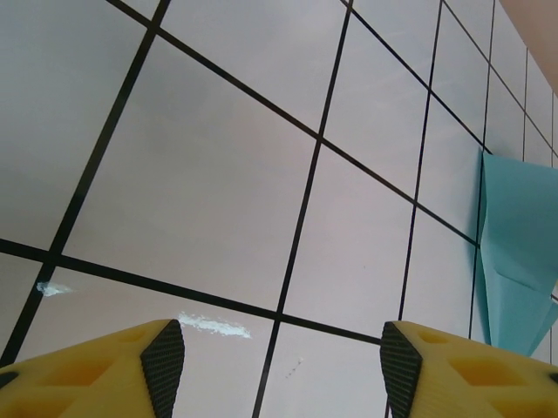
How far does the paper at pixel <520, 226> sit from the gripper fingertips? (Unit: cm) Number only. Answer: 31.6
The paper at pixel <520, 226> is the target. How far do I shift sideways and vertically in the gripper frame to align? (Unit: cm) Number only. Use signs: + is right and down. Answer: (22.2, 8.2)
